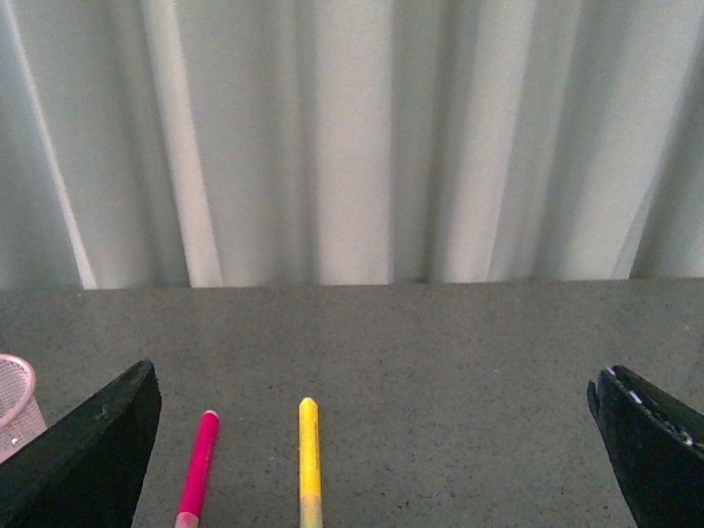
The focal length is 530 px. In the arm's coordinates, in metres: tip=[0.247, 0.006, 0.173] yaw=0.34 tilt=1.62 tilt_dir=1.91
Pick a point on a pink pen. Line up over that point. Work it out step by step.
Pink pen: pixel (194, 472)
Spot straight below the gripper: below the image
Error right in the image ≈ -0.115 m
Error up in the image ≈ 0.203 m
Image right, in the arm's axes = (cos(yaw), sin(yaw)) = (cos(0.34), sin(0.34)) = (0.943, 0.333)
Image up, in the arm's axes = (-sin(yaw), cos(yaw)) = (-0.333, 0.943)
Move = error right · image right + error up · image up = -0.115 · (0.943, 0.333) + 0.203 · (-0.333, 0.943) = (-0.176, 0.153) m
Goal = tip + move = (0.247, 0.006) + (-0.176, 0.153) = (0.071, 0.159) m
Length of the move = √((-0.176)² + 0.153²) = 0.233 m
Lined up already (within 0.02 m)? 0.233 ≥ 0.02, so no
